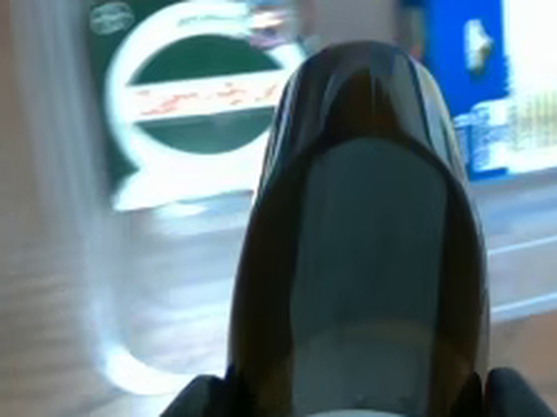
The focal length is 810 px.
Along the viewing direction, how far away is the spot at pixel (51, 108)?
A) 200.3 cm
B) 55.5 cm
C) 29.2 cm
D) 105.4 cm
C) 29.2 cm

I need to know: is the spot at pixel (548, 278) nearer the camera than the spot at pixel (428, 323) is?
A) Yes
B) No
B) No

Where along the depth axis is the spot at pixel (263, 335), counting from the camera?
A) 4.5 cm
B) 1.2 cm
C) 2.3 cm
D) 8.8 cm
D) 8.8 cm

Is the spot at pixel (113, 98) more distant from the camera than 44 cm?
A) No
B) Yes
A) No

Which of the spot at pixel (221, 26) or the spot at pixel (208, 368) is the shorter distance from the camera?
A) the spot at pixel (208, 368)
B) the spot at pixel (221, 26)
B) the spot at pixel (221, 26)

